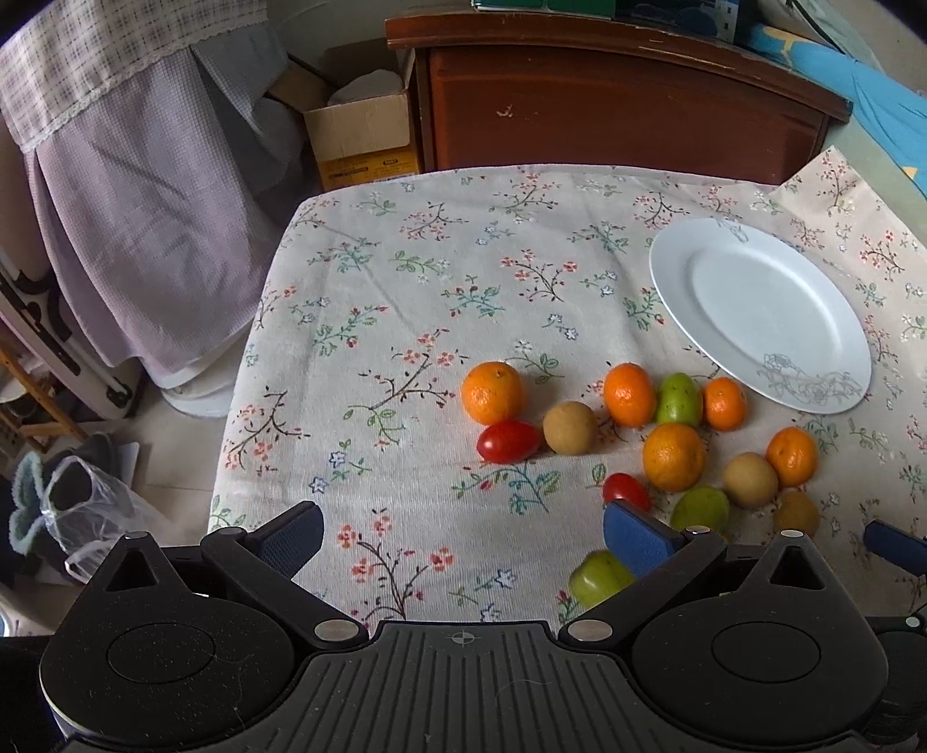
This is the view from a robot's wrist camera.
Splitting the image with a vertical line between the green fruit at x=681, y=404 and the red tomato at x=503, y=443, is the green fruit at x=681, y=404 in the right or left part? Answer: Right.
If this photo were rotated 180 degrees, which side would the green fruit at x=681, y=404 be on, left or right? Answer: Left.
